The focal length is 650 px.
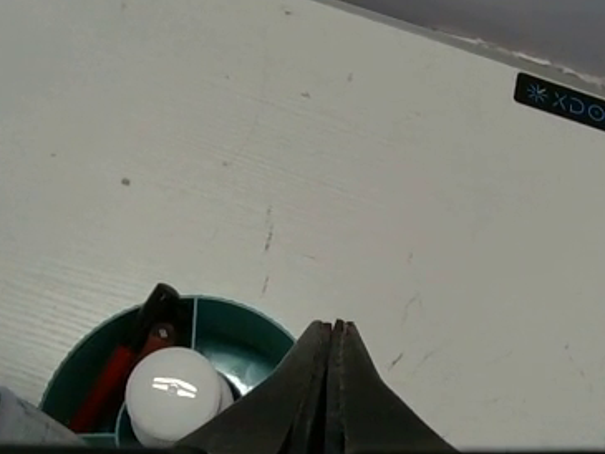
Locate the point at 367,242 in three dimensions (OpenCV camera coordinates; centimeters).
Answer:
(4.9, 1.2, 48.7)

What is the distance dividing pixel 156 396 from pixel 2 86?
358 millimetres

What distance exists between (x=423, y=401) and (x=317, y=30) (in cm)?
32.3

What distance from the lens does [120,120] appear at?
1.673ft

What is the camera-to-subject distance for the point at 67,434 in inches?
11.05

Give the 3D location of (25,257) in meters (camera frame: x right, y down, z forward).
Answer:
(-0.187, 0.022, 0.457)

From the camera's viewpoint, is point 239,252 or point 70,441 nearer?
point 70,441

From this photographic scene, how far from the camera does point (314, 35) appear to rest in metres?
0.564

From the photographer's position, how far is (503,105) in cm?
55.6

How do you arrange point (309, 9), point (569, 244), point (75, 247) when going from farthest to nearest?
point (309, 9) → point (569, 244) → point (75, 247)

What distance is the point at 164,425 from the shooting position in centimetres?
24.1

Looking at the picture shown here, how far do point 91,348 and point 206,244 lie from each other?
14.2cm

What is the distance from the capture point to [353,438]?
8.1 cm

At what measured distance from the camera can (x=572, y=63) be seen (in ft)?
1.925

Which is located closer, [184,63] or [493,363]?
[493,363]

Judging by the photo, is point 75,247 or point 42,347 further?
point 75,247

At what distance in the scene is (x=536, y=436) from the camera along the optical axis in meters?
0.436

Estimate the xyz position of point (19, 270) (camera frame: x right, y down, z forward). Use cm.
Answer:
(-19.0, 3.0, 45.2)

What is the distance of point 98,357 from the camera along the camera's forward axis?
354mm

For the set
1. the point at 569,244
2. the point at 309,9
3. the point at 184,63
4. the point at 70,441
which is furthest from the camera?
the point at 309,9

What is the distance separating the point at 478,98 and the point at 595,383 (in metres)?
0.255

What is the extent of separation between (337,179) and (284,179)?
0.041 meters

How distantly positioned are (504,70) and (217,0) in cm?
25.6
